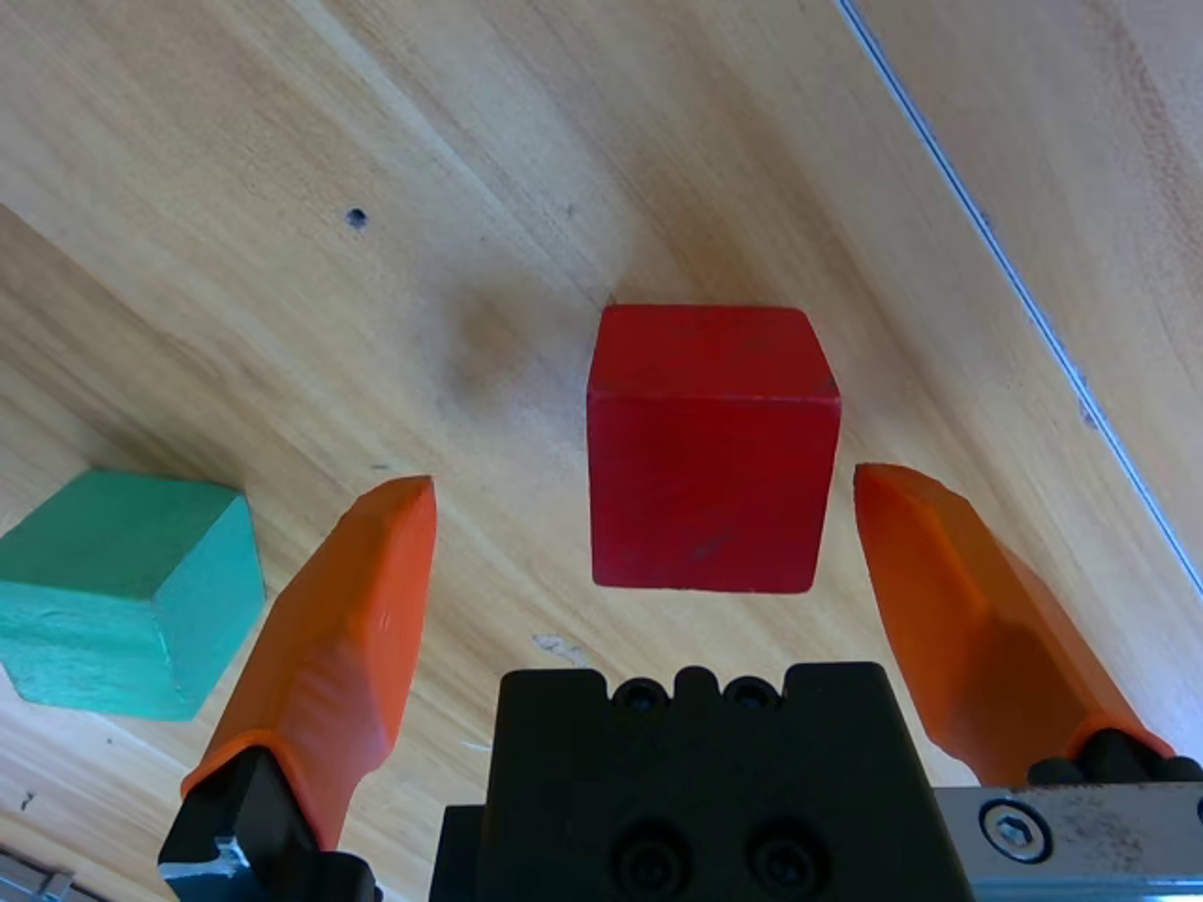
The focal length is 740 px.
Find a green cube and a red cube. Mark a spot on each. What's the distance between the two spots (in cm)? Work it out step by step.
Green cube: at (121, 594), depth ≈ 14.9 cm
Red cube: at (711, 448), depth ≈ 11.9 cm
Offset across the image ≈ 11.9 cm
Depth offset = 14.9 − 11.9 = 3.0 cm
Total distance = √(offset across the image² + depth offset²) = √(11.9² + 3.0²) = 12.3 cm
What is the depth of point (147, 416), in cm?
17.4
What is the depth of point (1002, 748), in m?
0.096
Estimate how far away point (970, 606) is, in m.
0.099
